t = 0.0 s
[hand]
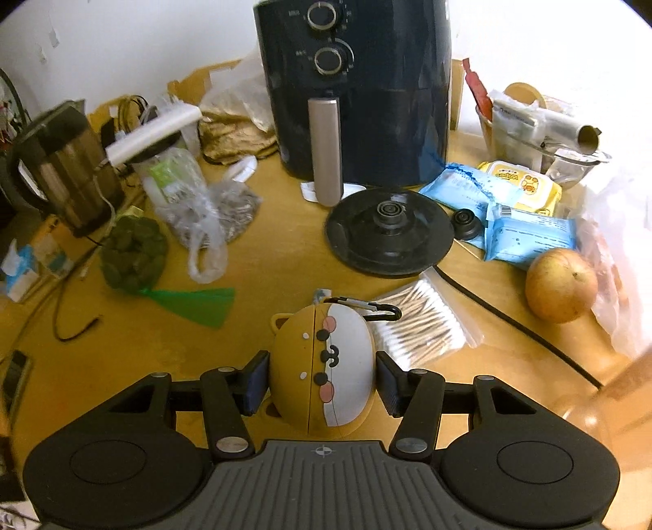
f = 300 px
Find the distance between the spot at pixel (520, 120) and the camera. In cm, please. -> 24.9 centimetres
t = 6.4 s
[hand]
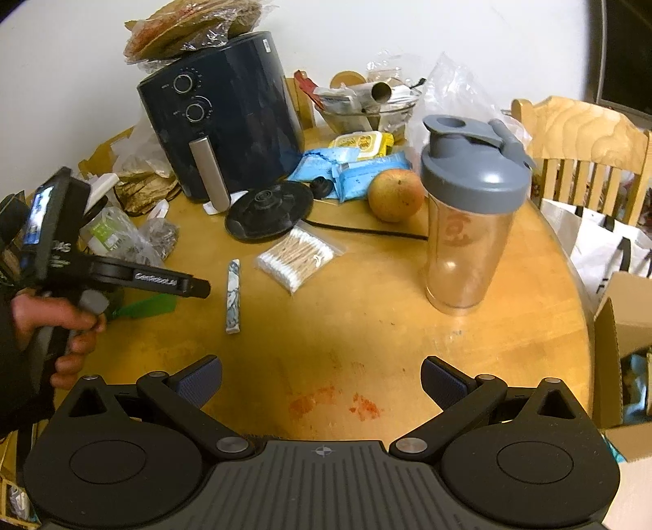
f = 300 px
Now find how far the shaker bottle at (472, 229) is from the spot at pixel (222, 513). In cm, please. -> 21.0 centimetres
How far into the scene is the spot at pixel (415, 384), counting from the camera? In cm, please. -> 24.2 centimetres
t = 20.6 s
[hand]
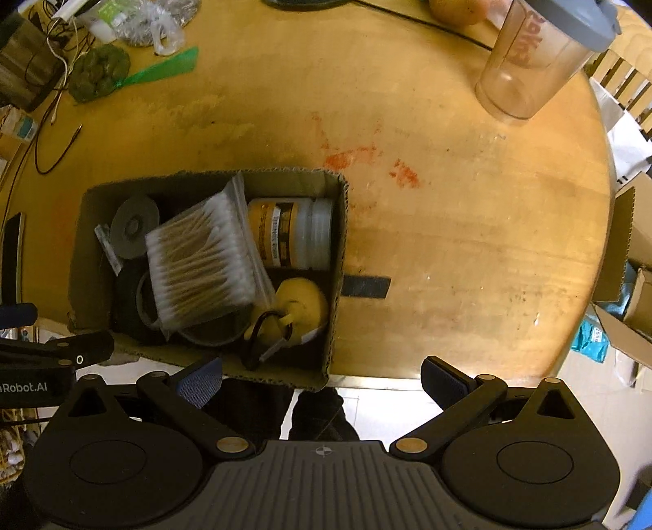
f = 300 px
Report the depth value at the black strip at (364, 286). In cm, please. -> 26.7 centimetres
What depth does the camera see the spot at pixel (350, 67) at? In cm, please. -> 26.8 centimetres
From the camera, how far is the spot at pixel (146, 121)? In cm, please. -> 26.9 centimetres
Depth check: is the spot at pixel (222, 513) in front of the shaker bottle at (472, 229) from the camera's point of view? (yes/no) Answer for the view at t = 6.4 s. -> yes
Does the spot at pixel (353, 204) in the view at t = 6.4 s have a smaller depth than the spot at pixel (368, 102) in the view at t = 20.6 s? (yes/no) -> no
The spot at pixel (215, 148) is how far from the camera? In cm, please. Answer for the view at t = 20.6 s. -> 27.0 centimetres
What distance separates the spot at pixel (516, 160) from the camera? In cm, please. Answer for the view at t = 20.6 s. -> 25.7 centimetres
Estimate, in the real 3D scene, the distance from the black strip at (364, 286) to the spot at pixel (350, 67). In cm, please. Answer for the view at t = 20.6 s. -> 23.3 centimetres
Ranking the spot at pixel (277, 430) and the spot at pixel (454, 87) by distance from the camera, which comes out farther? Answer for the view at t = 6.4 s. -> the spot at pixel (454, 87)
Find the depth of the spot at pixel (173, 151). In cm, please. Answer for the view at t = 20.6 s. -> 27.2 centimetres
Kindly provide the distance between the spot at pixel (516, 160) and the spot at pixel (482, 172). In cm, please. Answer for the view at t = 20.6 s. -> 5.2 centimetres
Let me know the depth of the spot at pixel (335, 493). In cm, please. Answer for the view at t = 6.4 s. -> 4.2 centimetres
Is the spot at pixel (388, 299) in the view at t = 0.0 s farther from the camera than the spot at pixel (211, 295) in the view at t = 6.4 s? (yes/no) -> no
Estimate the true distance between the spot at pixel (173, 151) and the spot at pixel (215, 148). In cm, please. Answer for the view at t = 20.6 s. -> 4.9 centimetres
